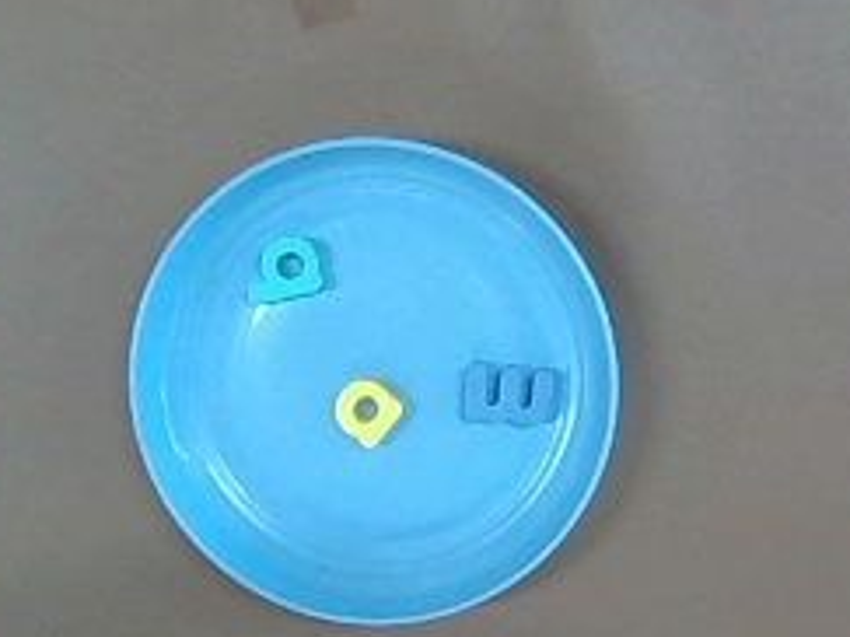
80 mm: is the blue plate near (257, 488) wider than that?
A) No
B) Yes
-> B
